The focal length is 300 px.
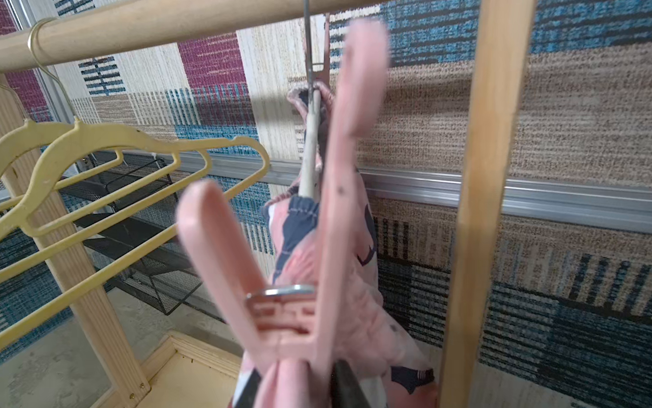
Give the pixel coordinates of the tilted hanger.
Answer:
(310, 150)

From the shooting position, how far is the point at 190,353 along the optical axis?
0.615 metres

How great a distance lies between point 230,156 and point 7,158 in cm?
29.1

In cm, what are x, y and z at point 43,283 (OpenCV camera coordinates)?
(-77.7, 20.3, 75.6)

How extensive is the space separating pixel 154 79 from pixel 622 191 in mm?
685

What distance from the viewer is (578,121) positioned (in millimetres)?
305

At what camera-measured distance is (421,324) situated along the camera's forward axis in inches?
19.56

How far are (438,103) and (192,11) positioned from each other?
0.898ft

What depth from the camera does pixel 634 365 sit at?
1.216ft

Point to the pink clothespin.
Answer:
(286, 325)

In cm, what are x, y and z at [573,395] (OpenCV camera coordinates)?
(32.5, 23.6, 41.8)

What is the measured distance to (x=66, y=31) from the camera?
0.212 metres

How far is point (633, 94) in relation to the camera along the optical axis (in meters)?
0.281

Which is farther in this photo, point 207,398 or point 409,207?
point 207,398

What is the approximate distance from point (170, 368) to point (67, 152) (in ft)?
1.691

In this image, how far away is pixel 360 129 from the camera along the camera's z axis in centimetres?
7.4

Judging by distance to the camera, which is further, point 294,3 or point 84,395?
point 84,395

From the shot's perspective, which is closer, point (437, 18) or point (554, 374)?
point (437, 18)

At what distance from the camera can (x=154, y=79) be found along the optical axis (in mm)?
553
